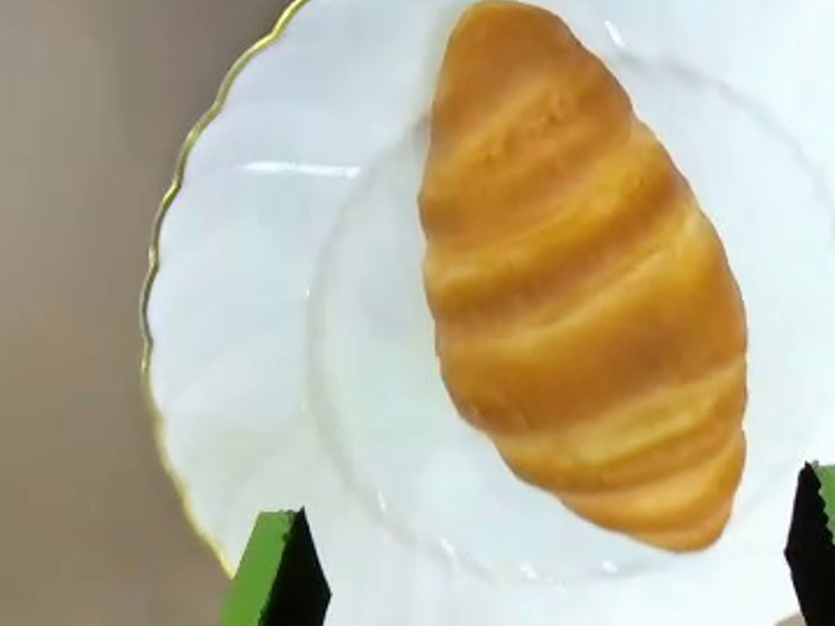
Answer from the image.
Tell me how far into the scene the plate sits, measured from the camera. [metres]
0.190
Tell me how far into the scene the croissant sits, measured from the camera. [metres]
0.168
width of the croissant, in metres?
0.066
